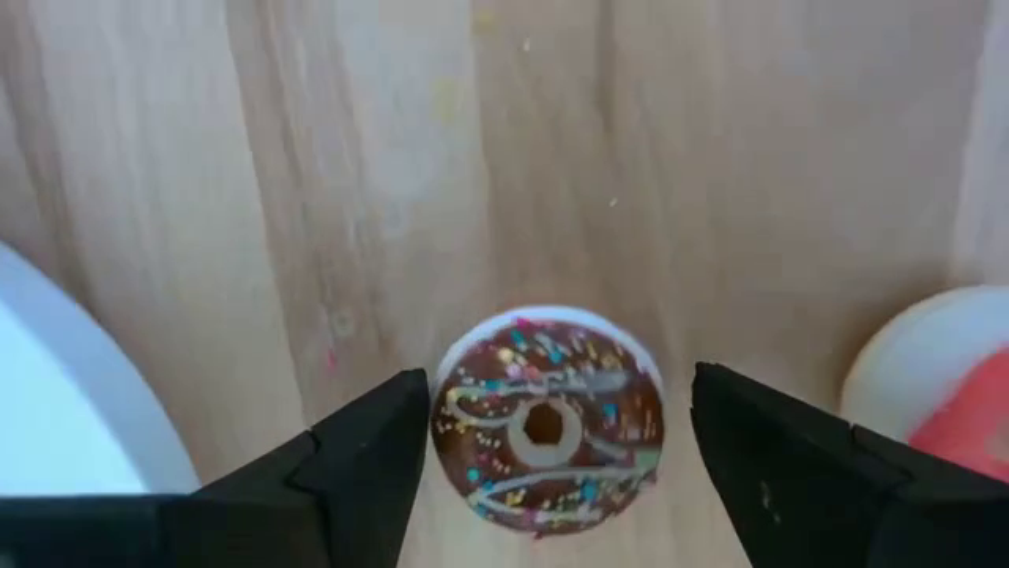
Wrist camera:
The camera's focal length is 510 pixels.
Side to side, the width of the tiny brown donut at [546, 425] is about five centimetres.
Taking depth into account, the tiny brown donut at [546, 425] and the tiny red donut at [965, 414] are eight centimetres apart.
